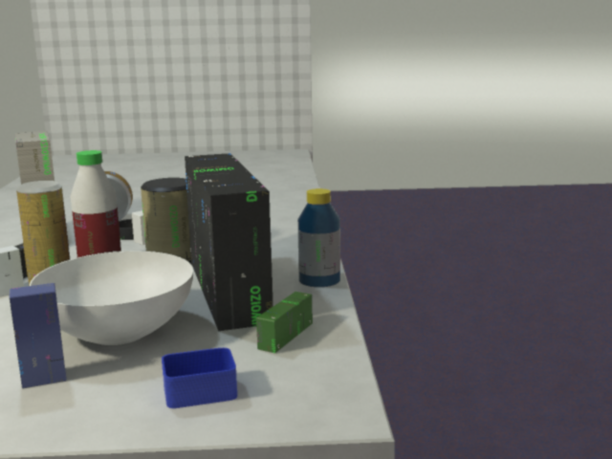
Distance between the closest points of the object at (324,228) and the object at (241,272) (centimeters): 6.2 cm
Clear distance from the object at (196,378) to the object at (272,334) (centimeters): 6.1 cm
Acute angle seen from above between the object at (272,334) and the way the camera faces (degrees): 28°
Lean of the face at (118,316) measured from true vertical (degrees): 15°
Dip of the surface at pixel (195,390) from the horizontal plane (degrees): 90°
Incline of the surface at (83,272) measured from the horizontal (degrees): 71°
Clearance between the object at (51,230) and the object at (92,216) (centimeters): 1.1 cm
